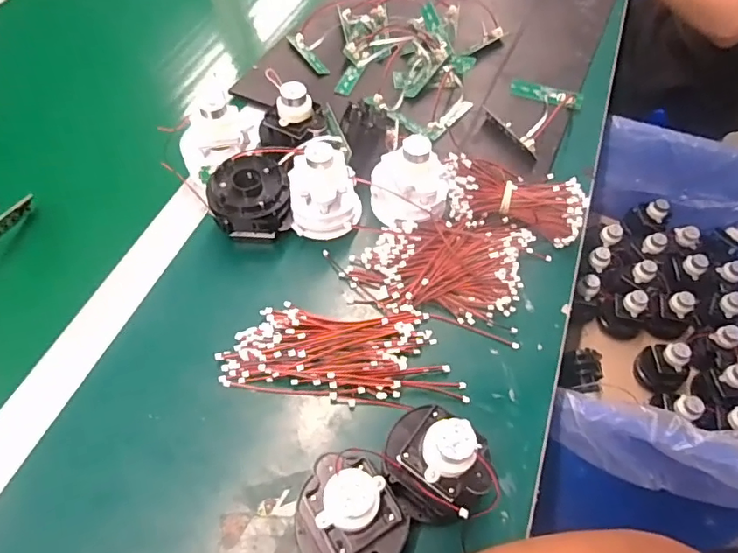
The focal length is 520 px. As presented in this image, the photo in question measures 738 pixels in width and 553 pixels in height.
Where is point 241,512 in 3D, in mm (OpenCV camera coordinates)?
(-87, 161, 356)

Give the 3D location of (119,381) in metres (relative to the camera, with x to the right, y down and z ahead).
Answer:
(-0.189, 0.080, 0.395)

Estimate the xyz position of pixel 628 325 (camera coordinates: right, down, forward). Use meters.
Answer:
(0.406, 0.076, 0.816)

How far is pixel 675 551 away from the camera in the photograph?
1.060 ft

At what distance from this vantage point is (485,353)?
16.93 inches

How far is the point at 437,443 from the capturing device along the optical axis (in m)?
0.31

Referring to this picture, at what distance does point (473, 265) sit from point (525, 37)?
1.268 ft

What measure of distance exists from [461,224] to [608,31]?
42.6 cm

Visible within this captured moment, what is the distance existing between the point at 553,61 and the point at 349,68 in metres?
0.26

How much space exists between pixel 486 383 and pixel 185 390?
23.5 cm

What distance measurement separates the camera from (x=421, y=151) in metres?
0.44

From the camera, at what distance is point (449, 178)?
0.49 m

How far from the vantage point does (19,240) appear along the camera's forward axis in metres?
0.49

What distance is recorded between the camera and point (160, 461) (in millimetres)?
365

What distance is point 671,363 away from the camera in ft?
2.51

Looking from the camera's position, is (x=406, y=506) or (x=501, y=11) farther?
(x=501, y=11)

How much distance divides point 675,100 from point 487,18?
18.18 inches

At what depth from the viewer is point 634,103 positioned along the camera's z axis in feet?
3.10

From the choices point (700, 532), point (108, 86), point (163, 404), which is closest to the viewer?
point (163, 404)

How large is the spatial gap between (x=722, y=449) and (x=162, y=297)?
0.58 meters

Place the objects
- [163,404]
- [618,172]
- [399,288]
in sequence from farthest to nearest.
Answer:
[618,172] → [399,288] → [163,404]

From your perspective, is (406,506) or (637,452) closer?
(406,506)

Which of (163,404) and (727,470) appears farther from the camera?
(727,470)
